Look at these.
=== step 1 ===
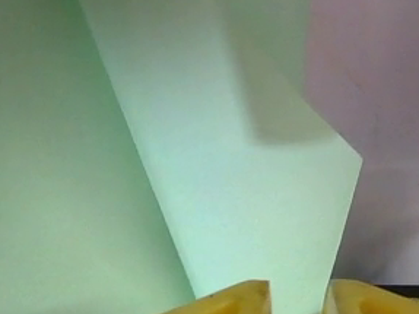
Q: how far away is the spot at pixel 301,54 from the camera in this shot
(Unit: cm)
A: 15.6 cm
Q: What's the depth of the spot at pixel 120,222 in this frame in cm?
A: 13.6 cm
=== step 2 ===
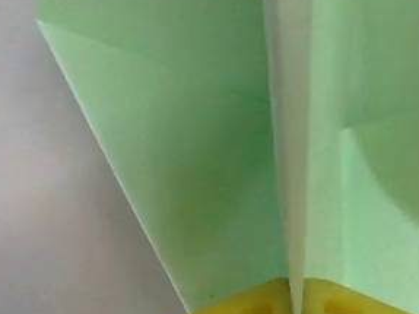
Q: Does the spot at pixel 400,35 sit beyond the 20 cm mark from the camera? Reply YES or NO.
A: NO
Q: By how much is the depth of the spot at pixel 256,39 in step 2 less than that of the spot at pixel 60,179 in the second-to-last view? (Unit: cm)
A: 2.8 cm
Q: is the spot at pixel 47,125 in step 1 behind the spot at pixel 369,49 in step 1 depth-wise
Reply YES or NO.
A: NO
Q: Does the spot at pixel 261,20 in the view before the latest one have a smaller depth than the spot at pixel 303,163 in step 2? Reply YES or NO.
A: NO
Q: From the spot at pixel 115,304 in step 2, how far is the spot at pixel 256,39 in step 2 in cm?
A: 5.0 cm
